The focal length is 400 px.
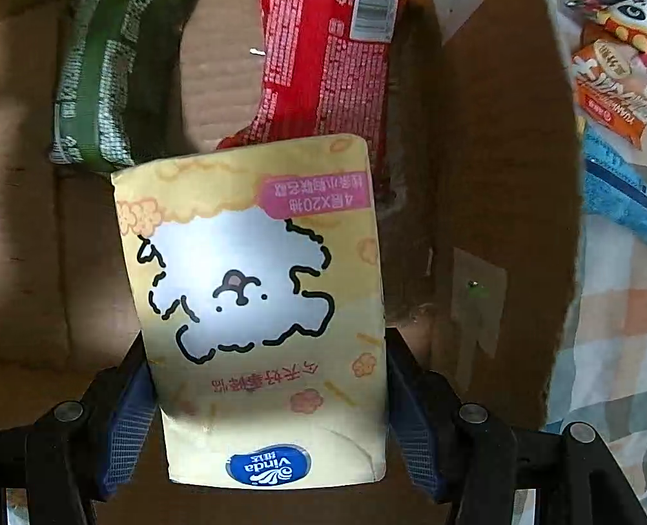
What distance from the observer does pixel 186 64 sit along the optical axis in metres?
0.17

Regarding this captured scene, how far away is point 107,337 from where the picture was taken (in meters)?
0.20

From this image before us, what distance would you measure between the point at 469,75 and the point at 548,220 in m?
0.07

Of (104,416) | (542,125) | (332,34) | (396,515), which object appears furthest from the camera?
(332,34)

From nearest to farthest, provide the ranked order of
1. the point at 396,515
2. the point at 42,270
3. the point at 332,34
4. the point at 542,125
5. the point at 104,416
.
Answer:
the point at 104,416, the point at 542,125, the point at 396,515, the point at 332,34, the point at 42,270

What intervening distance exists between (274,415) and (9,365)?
228mm

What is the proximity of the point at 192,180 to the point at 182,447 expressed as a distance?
7.2 cm

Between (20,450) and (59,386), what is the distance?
166 mm

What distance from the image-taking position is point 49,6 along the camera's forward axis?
162mm

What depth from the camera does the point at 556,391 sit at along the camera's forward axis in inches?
7.86

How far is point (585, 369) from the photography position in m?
0.20

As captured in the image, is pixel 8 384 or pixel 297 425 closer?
pixel 297 425

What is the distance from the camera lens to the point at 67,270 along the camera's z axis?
7.63 inches

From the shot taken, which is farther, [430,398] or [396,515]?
[396,515]

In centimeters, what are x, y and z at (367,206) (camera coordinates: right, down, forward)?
(1.0, -1.2, 8.8)

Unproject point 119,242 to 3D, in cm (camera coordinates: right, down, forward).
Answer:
(-10.7, -1.0, 19.1)

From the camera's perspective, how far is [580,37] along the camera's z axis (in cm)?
16.4

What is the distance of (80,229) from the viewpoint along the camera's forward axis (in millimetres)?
190

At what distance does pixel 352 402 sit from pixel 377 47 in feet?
0.43

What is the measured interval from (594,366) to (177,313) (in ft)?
0.77

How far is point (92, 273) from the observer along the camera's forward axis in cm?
19.4

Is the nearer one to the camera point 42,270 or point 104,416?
point 104,416

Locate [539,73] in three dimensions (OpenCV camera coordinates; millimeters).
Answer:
(59, -47, 85)
